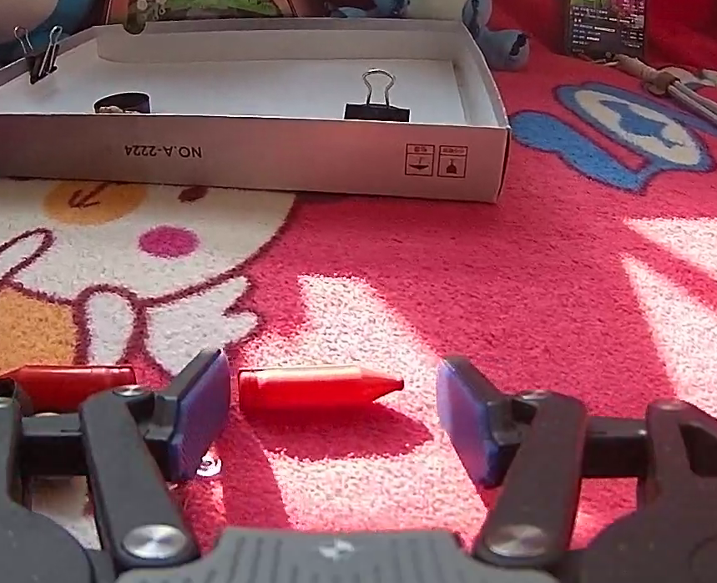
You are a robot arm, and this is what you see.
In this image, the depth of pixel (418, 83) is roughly 40 centimeters.
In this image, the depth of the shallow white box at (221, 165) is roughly 26 centimeters.
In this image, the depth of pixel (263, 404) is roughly 17 centimeters.
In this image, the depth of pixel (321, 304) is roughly 21 centimeters.
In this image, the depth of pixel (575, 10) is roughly 48 centimeters.
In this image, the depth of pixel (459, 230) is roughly 25 centimeters.
